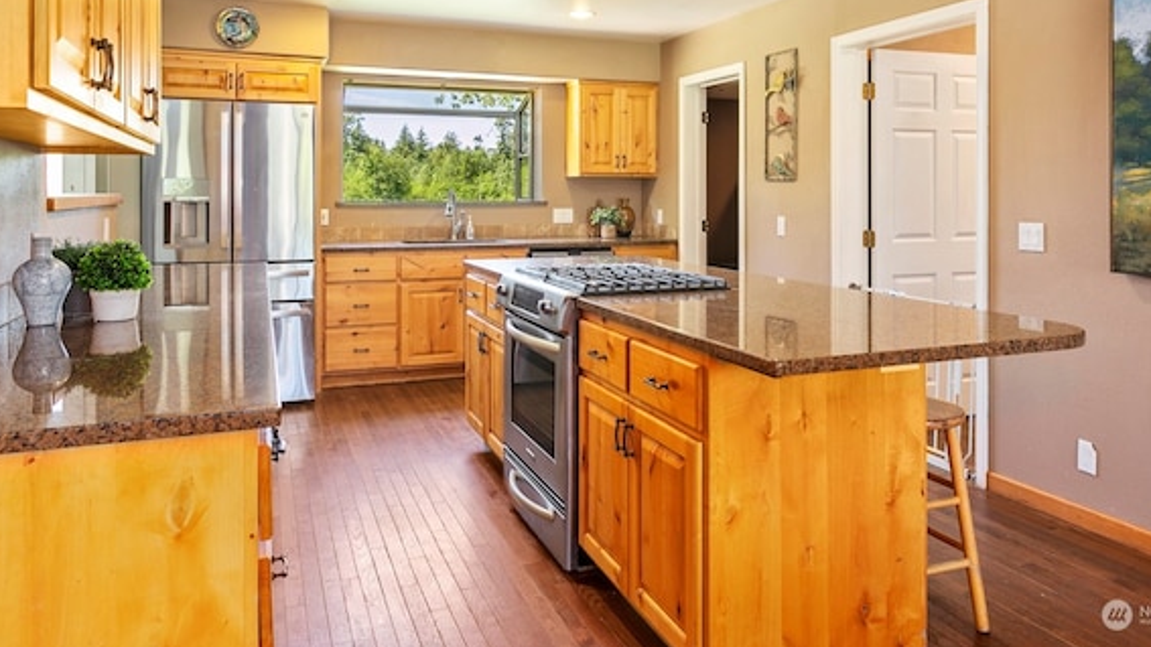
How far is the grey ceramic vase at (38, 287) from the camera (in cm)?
192.2
